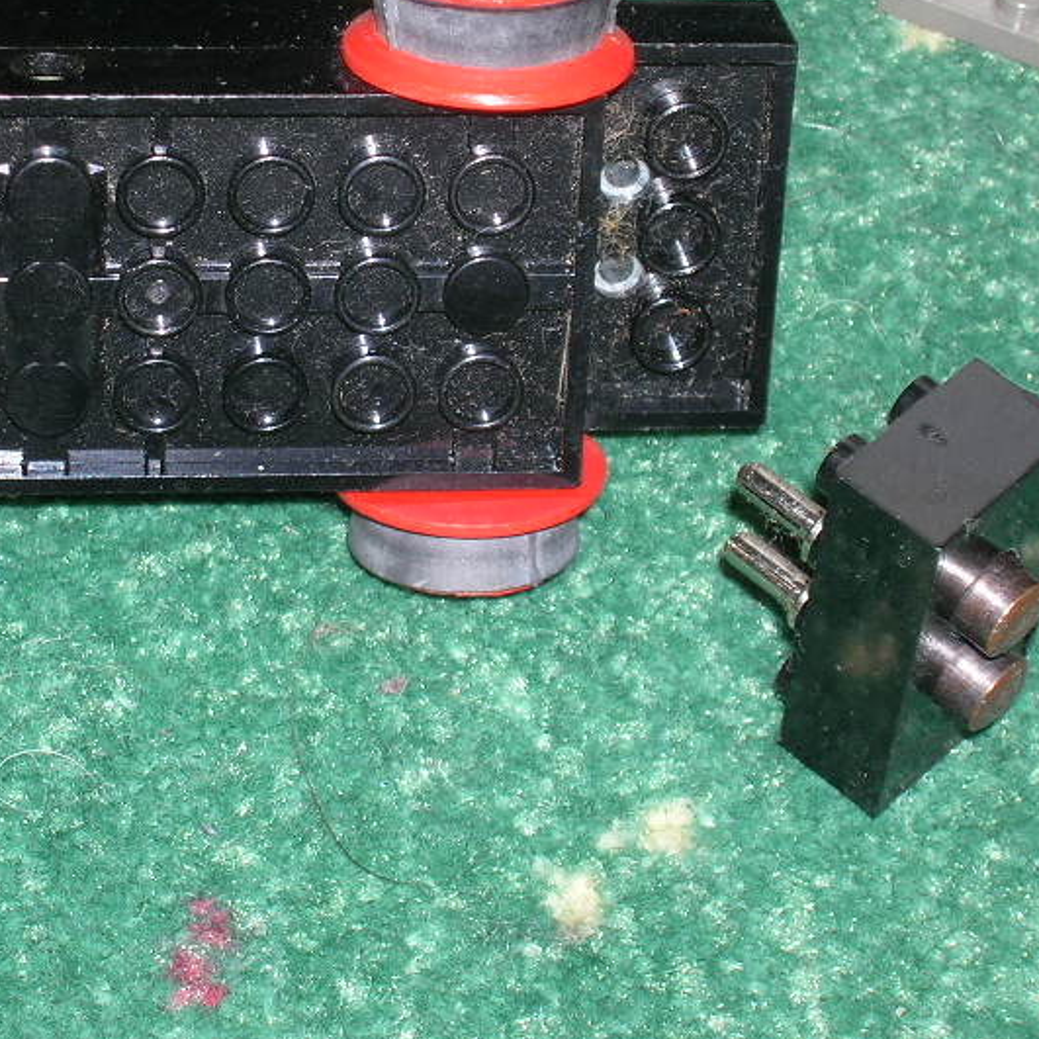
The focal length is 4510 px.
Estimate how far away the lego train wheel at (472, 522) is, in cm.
34.5
